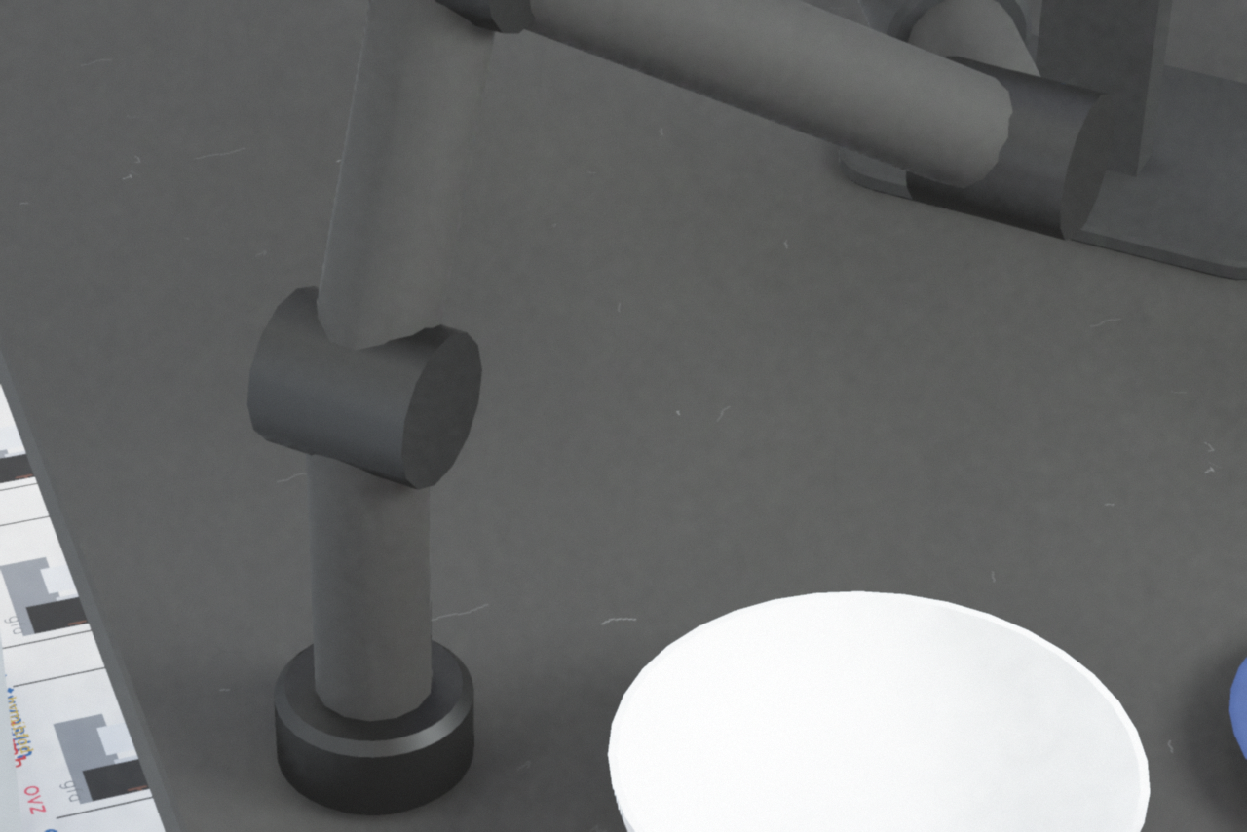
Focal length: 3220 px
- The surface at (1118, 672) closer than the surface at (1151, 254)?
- Yes.
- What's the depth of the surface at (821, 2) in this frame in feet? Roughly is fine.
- 6 feet.
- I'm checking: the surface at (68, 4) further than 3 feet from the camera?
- Yes.
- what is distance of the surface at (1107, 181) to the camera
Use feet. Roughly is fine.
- 5 feet.
